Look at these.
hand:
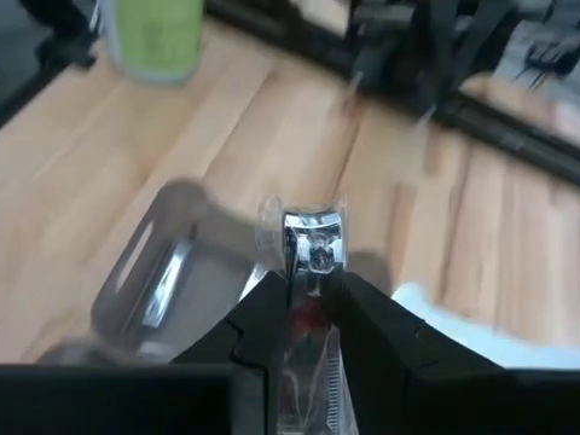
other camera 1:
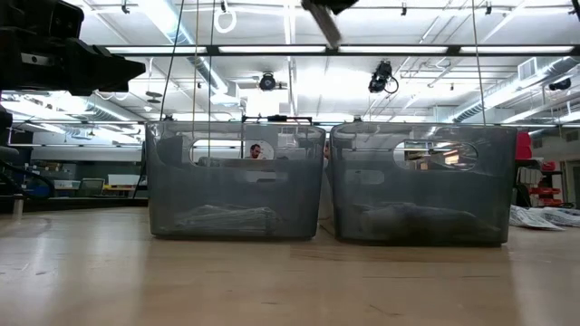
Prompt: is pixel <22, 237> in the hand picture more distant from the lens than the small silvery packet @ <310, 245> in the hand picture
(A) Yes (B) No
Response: A

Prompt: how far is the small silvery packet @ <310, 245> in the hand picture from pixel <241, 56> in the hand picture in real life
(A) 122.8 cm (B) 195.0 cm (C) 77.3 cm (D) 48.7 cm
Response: D

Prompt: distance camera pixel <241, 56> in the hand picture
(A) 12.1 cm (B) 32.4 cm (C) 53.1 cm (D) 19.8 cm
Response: C

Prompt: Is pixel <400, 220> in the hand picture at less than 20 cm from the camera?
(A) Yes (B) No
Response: B

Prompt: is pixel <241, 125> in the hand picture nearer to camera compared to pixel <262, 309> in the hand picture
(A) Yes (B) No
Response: B

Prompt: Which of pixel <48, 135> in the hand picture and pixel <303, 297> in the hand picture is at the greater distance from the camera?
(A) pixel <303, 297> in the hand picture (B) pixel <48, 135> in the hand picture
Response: B

